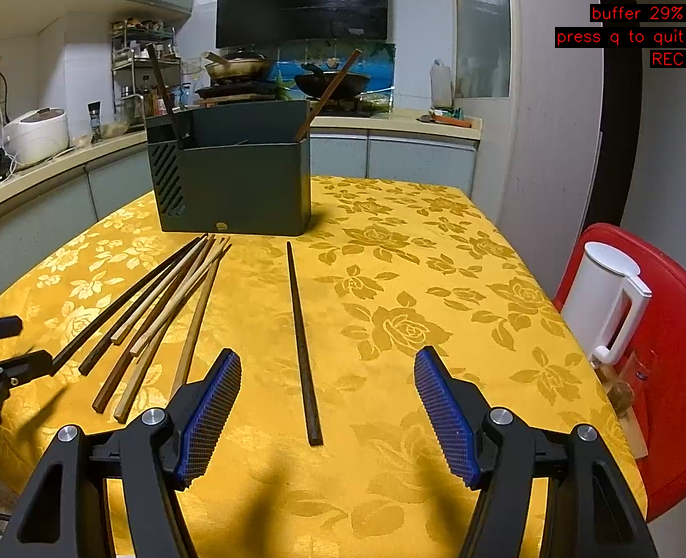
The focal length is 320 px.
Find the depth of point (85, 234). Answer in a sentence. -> Point (85, 234) is at a depth of 39 centimetres.
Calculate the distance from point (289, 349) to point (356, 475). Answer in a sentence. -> The distance of point (289, 349) from point (356, 475) is about 10 centimetres.
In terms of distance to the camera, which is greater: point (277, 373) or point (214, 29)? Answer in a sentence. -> Between point (277, 373) and point (214, 29), the object deeper in the scene is point (214, 29).
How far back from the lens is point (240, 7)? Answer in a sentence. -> From the lens, point (240, 7) is about 107 centimetres away.
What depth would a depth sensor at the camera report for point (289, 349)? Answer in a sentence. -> Seen from the camera, point (289, 349) lies at a depth of 22 centimetres.
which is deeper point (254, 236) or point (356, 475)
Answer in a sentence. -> Of the pair point (254, 236) and point (356, 475), the one farther out is point (254, 236).
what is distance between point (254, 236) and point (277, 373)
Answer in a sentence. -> The vector from point (254, 236) to point (277, 373) has a length of 23 centimetres.
